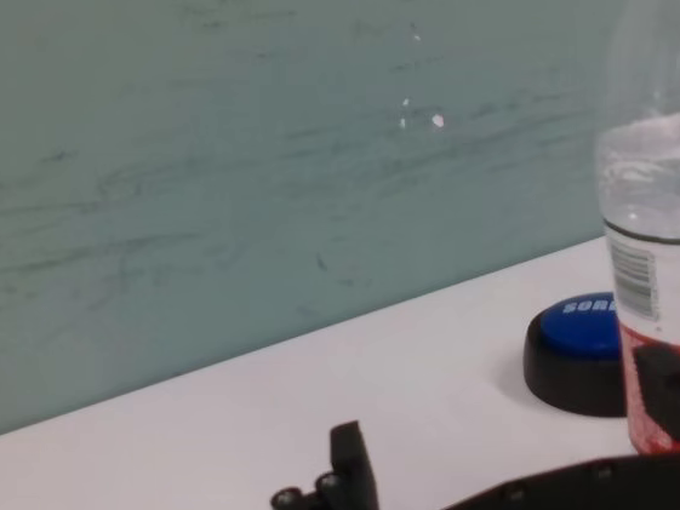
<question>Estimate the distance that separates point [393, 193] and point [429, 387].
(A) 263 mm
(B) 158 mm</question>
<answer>B</answer>
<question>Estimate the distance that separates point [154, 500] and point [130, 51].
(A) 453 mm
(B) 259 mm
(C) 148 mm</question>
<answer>B</answer>
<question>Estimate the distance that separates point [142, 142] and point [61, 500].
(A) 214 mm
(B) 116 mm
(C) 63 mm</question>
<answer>A</answer>
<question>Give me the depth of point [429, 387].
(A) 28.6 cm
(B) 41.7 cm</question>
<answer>B</answer>
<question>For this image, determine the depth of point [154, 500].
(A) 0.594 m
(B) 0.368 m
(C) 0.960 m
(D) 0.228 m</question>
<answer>B</answer>
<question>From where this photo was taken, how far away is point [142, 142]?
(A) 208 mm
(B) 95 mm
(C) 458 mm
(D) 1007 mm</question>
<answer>C</answer>
